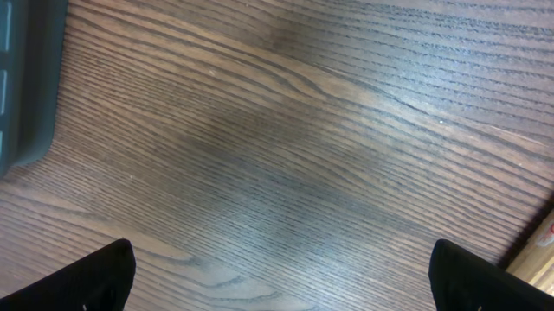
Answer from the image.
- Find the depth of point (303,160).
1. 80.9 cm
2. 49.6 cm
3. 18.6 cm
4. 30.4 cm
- 3
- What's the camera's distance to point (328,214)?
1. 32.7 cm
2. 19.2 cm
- 2
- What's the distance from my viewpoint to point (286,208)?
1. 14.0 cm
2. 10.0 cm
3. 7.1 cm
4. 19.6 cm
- 4
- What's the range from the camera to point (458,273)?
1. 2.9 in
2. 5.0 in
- 1
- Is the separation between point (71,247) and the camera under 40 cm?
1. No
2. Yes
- 2
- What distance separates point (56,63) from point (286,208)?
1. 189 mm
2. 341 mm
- 1
